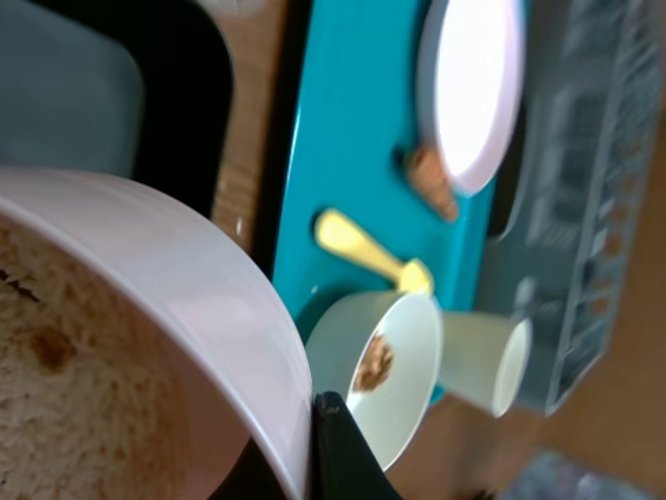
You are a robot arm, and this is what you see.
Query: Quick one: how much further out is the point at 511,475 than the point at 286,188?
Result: about 24.1 inches
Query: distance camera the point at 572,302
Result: about 17.9 inches
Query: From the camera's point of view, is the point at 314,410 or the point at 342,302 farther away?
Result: the point at 342,302
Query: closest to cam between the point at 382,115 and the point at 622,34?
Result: the point at 382,115
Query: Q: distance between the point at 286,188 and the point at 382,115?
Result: about 4.0 inches
